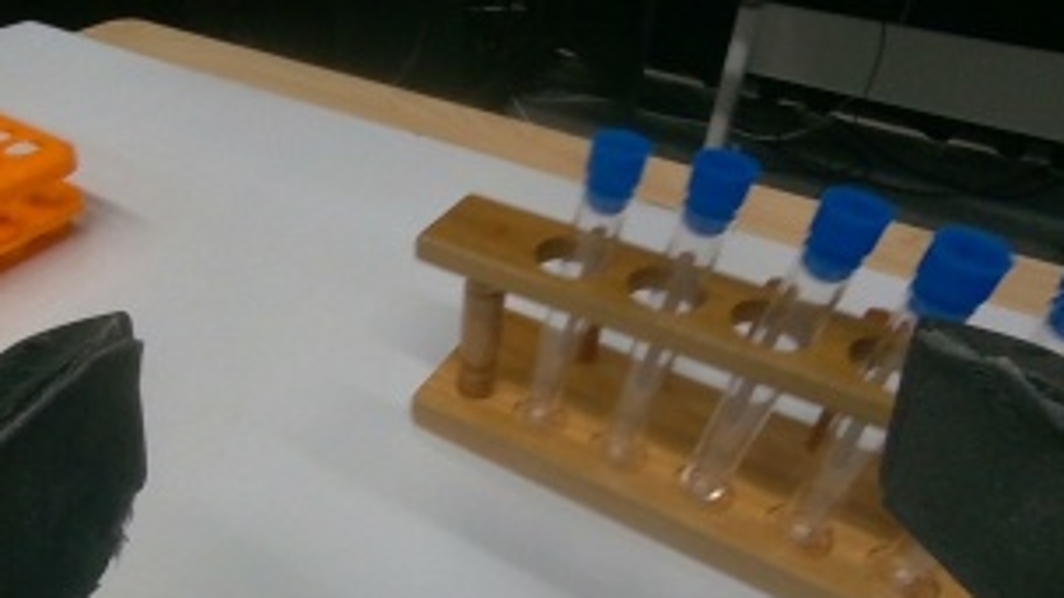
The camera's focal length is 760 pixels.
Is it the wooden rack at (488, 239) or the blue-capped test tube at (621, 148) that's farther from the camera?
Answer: The wooden rack
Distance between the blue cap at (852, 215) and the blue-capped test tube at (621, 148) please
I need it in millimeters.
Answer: 58 millimeters
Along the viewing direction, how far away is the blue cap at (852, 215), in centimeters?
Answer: 17.7 centimeters
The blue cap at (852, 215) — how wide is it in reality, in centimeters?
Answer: 1.5 centimeters
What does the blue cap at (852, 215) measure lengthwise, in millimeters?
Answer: 23 millimeters
